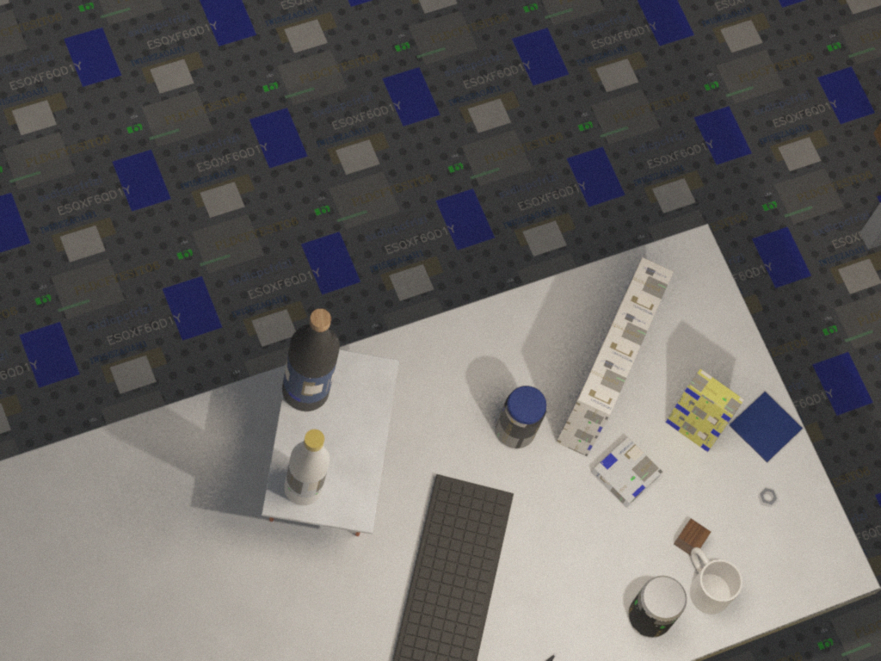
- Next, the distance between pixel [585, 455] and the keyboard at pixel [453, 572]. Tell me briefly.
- Straight-line distance, pixel [585, 455] to the keyboard at pixel [453, 572]: 1.0 ft.
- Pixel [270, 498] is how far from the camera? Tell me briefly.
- Pixel [270, 498] is at a depth of 12.6 ft.
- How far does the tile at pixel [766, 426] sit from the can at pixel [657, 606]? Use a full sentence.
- The straight-line distance between the can at pixel [657, 606] and the tile at pixel [766, 426] is 1.4 ft.
